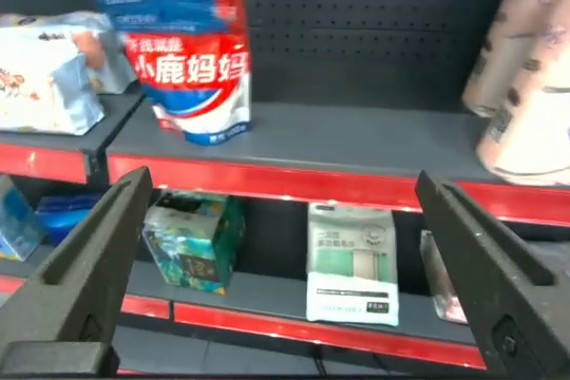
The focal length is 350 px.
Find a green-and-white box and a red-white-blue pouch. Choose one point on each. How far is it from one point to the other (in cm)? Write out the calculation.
Green-and-white box: pixel (353, 291), depth ≈ 64.6 cm
Red-white-blue pouch: pixel (187, 35), depth ≈ 36.0 cm
Gap in the image plane ≈ 42.6 cm
Depth gap = 64.6 - 36.0 = 28.6 cm
Straight-line distance = √(gap in the image plane² + depth gap²) = √(42.6² + 28.6²) = 51.3 cm
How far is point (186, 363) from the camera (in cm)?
93.3
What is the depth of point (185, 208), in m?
0.631
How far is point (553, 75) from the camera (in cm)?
28.7
